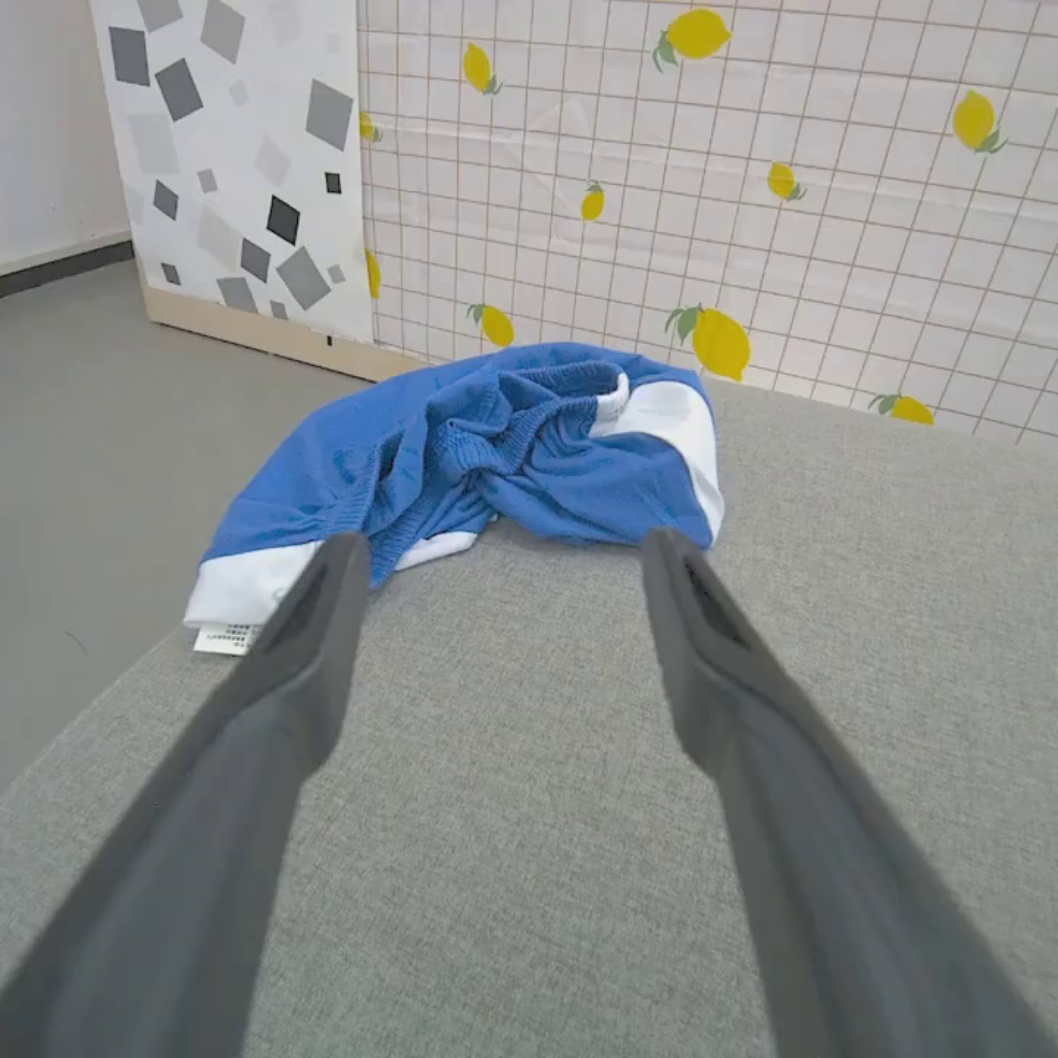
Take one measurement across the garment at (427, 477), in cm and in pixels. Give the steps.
Physical size ≈ 21.8 cm
Edges: (226, 512), (713, 429)
Size in the image = sqrt((713 - 226)^2 + (512 - 429)^2) = 494 px
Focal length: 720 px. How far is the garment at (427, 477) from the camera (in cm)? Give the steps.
Distance = focal length * physical size / size in the image = 720 * 21.8 / 494 = 31.8 cm
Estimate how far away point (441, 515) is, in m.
0.329
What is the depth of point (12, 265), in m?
1.610
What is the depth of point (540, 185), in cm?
96.6
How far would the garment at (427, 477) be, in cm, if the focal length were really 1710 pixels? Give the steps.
Distance = focal length * physical size / size in the image = 1710 * 21.8 / 494 = 75.5 cm
